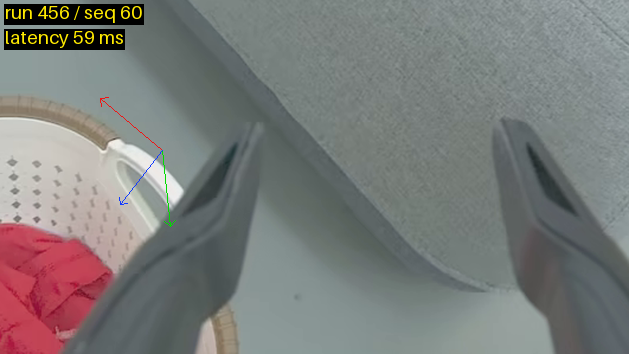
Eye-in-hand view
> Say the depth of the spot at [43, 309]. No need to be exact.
Approx. 40 cm.
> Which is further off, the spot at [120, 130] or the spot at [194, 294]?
The spot at [120, 130].
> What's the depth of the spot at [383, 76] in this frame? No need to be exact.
Approx. 36 cm.
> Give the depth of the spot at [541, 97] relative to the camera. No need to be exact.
Approx. 31 cm.
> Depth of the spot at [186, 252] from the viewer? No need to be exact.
Approx. 8 cm.
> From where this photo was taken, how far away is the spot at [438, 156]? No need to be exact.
Approx. 36 cm.
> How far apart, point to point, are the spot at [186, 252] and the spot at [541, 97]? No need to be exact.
Approx. 27 cm.
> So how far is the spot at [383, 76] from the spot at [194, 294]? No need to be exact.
Approx. 29 cm.
